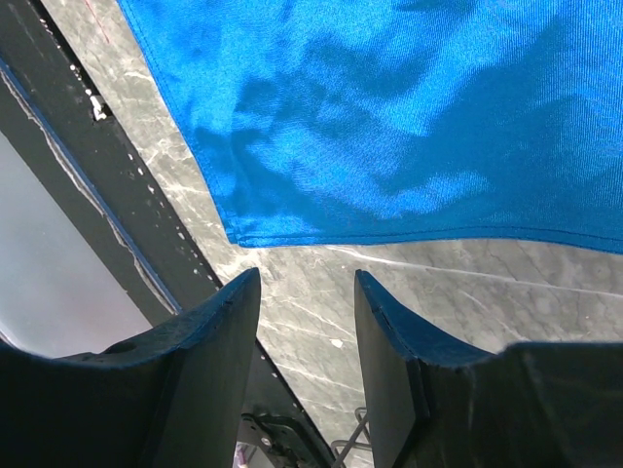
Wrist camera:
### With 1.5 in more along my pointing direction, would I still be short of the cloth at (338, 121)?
Yes

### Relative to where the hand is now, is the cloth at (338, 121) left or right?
Right

